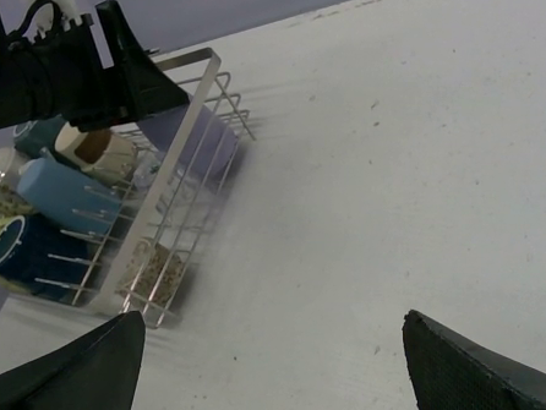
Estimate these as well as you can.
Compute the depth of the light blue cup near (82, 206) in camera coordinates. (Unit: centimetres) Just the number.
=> 58.8
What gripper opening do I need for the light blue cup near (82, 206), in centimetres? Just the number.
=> 6.7
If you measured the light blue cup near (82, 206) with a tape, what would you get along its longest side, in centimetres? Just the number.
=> 12.0
